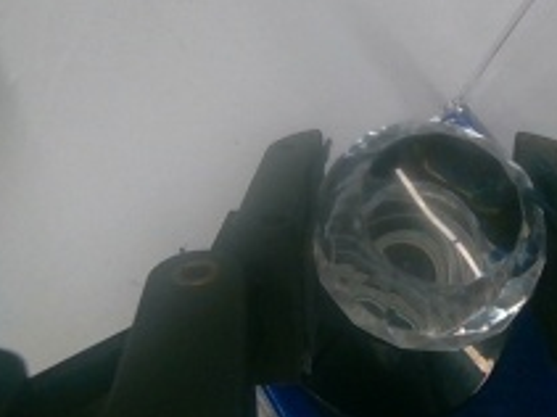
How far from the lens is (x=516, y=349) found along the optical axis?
0.131m

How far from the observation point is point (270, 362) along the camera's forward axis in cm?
8.3

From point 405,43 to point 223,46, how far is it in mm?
59

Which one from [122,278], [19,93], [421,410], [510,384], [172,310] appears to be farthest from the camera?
[19,93]

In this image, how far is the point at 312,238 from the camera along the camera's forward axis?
0.086 m

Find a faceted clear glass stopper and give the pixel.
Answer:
[428, 233]

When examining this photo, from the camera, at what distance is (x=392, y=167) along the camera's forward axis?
87 millimetres

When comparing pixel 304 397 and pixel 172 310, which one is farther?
pixel 304 397

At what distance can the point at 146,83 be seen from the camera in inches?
7.28

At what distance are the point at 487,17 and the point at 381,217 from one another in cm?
12.8

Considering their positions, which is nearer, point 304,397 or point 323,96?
point 304,397

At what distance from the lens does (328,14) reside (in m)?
0.188

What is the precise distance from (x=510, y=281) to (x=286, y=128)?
0.107m

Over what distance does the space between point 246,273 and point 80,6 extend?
154 mm

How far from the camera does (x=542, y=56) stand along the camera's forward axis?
6.85 inches

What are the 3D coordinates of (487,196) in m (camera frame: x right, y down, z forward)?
(0.031, -0.002, 0.083)

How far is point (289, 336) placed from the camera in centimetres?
8.2

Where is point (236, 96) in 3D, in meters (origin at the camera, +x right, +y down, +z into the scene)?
(-0.012, -0.035, 0.180)
